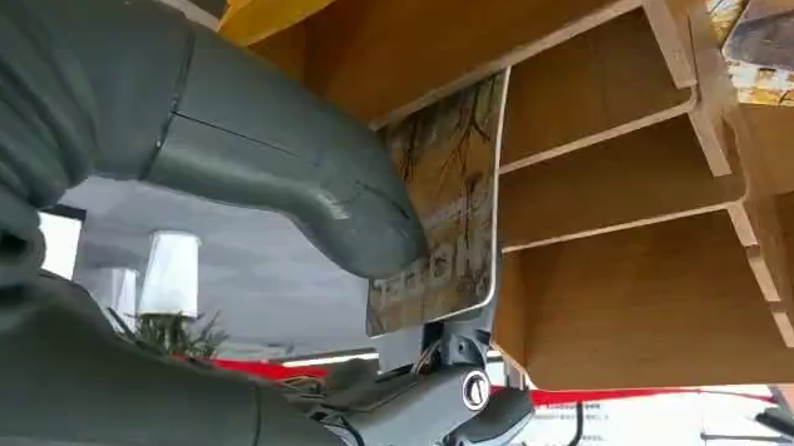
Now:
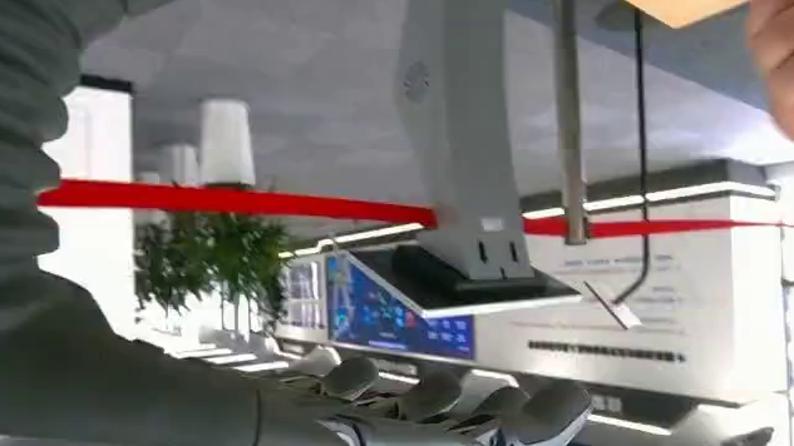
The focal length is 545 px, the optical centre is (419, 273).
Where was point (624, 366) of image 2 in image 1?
out of view
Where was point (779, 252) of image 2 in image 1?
[697, 405]
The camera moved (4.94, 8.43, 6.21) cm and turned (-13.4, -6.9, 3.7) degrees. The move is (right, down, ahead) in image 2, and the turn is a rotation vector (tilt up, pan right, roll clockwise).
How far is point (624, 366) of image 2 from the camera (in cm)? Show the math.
Same point in image 1: out of view, so can't triangulate
Estimated depth: about 549.3 cm
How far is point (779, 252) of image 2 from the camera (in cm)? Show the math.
Same point in image 1: (697, 405)
Lens distortion: small
Corrected for the turn = (697, 405) rotated by (13.4, 6.9, -3.7) degrees = (781, 259)
Disparity in y = 259 - 252 = 7 px, too small to triangulate
Estimated depth: about 501.1 cm
